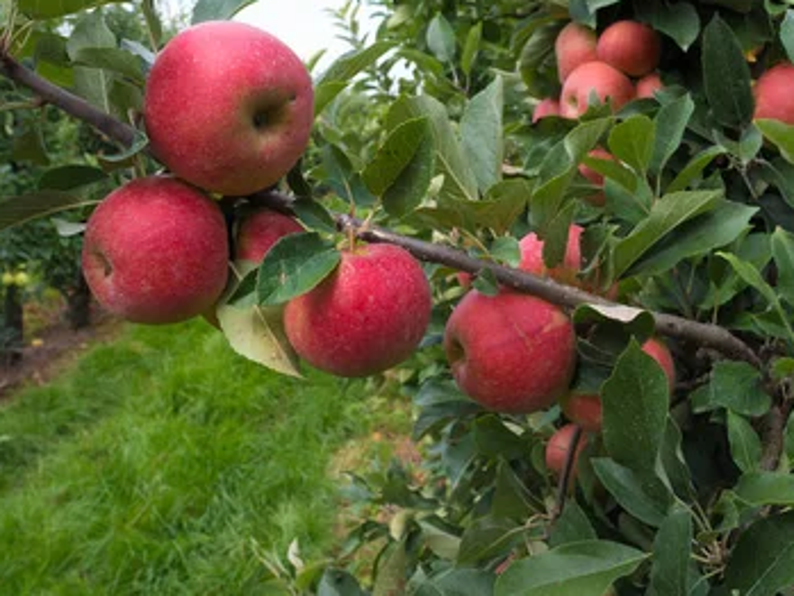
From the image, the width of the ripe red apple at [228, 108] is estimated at 78mm.
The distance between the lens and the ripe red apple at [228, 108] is 416mm.
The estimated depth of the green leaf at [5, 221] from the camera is 447mm.
